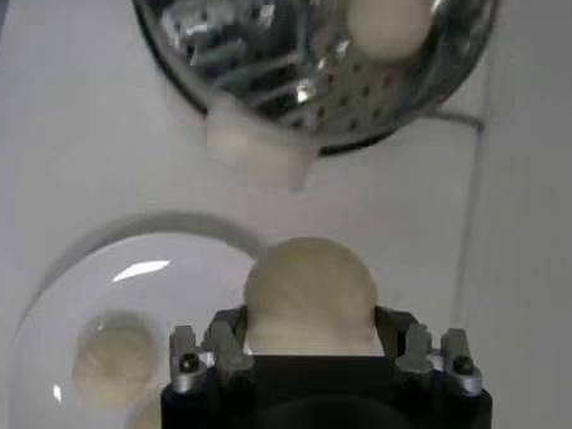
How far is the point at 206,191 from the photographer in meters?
0.48

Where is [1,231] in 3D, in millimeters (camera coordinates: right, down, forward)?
(-295, 18, 437)

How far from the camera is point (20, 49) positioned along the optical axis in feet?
1.50

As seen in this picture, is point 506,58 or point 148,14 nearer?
point 148,14

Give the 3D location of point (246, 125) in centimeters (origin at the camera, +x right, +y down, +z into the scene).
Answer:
(-2.7, -6.1, 29.2)

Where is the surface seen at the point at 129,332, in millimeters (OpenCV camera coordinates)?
(-164, 124, 437)

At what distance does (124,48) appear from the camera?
476mm

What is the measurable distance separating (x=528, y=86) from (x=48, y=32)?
565mm

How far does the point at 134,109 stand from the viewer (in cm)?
47.2

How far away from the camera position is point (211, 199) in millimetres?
480

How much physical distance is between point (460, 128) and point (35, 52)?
1.680 feet

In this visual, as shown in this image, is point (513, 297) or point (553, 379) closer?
point (553, 379)

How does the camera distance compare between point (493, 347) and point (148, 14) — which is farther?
point (493, 347)

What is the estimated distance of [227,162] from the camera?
0.30 metres

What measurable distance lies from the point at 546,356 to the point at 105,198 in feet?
1.62

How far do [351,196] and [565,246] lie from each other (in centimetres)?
23.2

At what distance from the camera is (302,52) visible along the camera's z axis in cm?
36.8

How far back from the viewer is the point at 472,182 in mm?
546

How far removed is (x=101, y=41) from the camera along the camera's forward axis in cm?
47.3

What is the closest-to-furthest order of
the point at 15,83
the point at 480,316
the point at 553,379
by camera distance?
the point at 553,379 < the point at 15,83 < the point at 480,316

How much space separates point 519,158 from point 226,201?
1.175 ft

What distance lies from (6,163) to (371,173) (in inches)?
16.03

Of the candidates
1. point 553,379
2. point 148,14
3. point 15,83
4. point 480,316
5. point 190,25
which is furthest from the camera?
point 480,316
